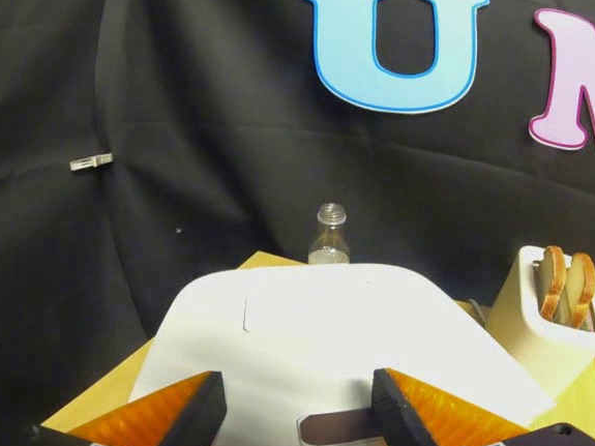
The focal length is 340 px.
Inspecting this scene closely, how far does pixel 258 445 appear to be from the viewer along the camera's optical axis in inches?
5.31

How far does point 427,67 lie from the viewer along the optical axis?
45.5cm

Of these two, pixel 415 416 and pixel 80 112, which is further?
pixel 80 112

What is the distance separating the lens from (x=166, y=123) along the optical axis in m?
0.655

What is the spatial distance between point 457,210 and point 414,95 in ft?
0.765

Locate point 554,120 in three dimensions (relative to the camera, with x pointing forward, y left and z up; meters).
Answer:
(0.400, -0.423, 0.199)

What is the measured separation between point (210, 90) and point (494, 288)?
70.9 cm

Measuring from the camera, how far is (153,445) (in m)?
0.078

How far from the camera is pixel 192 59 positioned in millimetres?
576

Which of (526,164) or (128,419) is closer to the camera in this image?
(128,419)

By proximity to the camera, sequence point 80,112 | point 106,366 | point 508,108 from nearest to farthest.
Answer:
1. point 508,108
2. point 80,112
3. point 106,366

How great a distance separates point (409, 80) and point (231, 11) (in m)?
0.372

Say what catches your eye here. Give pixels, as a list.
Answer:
- dark oblong lid button (338,425)

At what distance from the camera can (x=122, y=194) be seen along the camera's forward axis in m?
0.734

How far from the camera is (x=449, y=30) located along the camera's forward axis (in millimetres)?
413

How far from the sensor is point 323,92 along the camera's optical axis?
20.90 inches

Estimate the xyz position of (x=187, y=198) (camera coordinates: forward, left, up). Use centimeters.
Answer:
(71.2, 24.6, 6.5)

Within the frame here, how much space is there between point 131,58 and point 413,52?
606 mm
